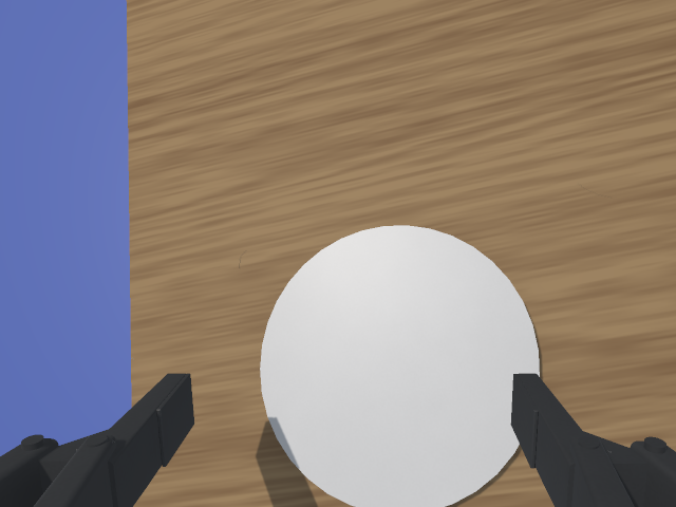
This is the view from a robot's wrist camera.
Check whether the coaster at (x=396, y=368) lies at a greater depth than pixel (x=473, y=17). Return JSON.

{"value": false}

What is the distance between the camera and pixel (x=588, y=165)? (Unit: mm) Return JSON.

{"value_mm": 199}

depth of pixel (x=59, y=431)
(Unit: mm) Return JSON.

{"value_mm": 234}

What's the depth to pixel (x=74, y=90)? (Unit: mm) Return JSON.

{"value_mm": 281}

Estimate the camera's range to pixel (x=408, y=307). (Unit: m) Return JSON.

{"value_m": 0.201}

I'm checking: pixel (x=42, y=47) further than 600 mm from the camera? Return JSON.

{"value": false}

